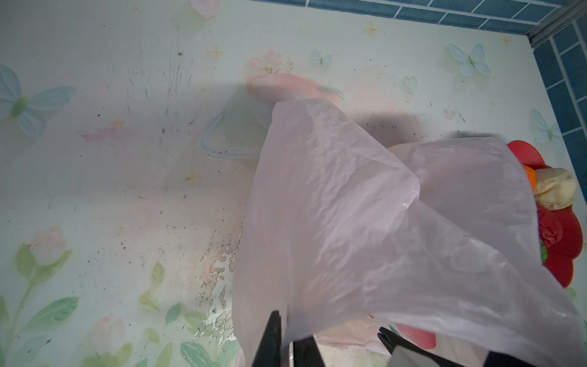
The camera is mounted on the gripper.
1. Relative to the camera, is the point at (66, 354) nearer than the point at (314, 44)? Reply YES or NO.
YES
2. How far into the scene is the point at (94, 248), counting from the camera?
About 11.0 inches
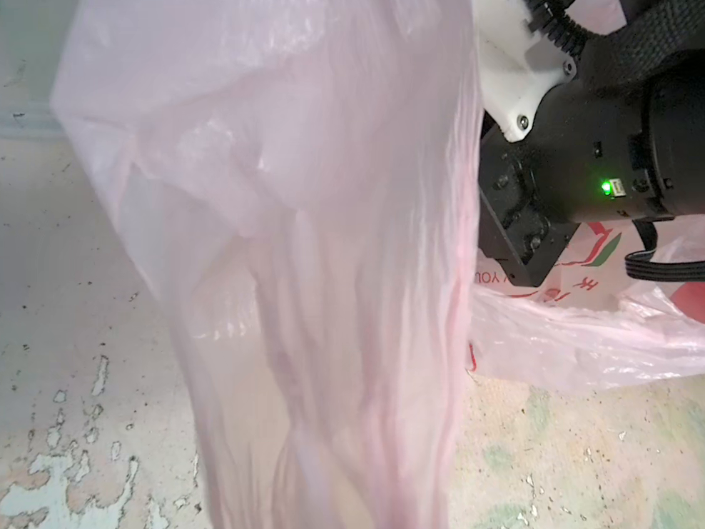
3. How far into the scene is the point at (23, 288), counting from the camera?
About 9.9 inches
